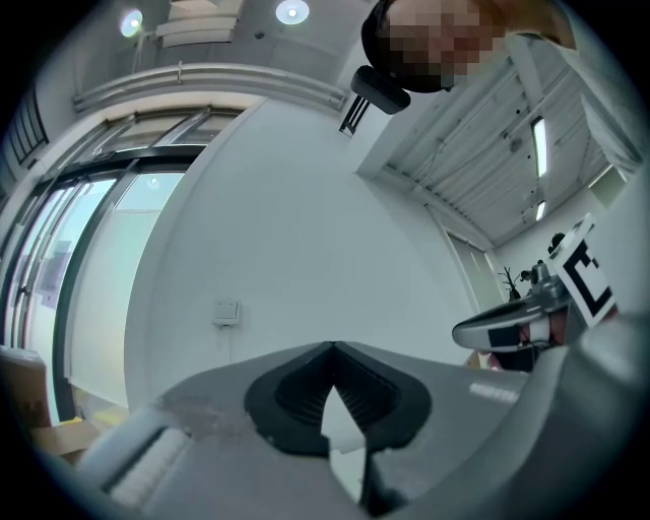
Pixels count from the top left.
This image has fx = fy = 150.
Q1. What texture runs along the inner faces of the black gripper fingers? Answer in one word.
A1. Ridged

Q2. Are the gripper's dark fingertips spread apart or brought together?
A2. The gripper looks closed, with its fingertips meeting at the far end.

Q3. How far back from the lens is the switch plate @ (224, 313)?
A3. 41.2 centimetres.

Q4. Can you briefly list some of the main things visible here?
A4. Gripper, white wall, windows, ceiling lights, a person

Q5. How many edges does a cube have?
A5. A cube has twelve edges.

